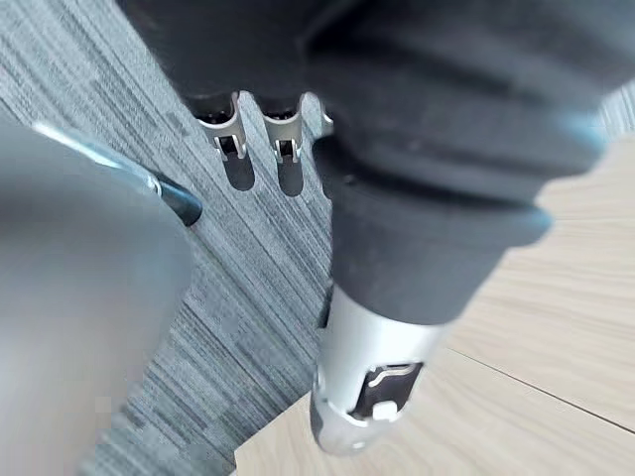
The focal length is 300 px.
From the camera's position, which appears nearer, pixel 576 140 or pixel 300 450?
pixel 576 140

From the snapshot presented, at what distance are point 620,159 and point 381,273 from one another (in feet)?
3.304

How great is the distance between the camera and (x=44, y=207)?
11.8 centimetres

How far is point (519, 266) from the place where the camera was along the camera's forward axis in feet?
2.120

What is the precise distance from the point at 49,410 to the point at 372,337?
13.2 cm

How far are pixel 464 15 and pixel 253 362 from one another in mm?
669

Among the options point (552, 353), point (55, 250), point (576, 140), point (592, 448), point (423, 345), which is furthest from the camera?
point (552, 353)

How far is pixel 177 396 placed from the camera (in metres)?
0.571

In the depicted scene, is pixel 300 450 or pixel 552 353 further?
pixel 300 450

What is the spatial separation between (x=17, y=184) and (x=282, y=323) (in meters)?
0.567

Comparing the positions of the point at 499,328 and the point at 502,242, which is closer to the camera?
the point at 502,242

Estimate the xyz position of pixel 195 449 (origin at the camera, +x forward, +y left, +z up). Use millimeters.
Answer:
(590, 255, -397)

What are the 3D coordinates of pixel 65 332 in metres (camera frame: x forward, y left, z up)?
(0.120, 0.104, -0.034)

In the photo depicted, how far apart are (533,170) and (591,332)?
1.788 feet

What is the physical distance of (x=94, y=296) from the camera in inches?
5.26

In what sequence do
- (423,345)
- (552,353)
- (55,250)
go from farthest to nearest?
(552,353) → (55,250) → (423,345)

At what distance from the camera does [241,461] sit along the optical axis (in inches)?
24.77

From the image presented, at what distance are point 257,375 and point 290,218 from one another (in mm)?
337

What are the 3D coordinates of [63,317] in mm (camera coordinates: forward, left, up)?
(118, 104, -28)

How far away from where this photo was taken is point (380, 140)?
0.046 m

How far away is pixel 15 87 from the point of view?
445mm

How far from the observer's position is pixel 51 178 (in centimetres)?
12.6

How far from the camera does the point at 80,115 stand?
48.1 cm
